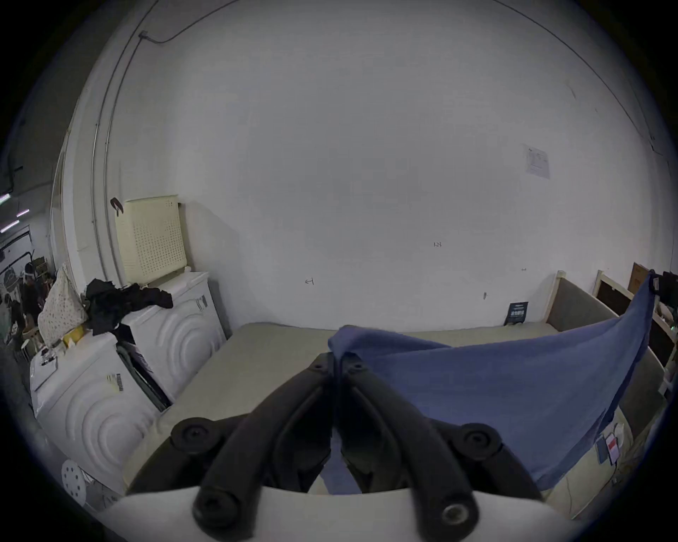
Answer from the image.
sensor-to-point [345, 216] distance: 89.7 cm
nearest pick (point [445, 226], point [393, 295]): point [445, 226]
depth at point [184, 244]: 108.5 cm
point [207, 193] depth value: 94.3 cm
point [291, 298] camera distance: 108.1 cm
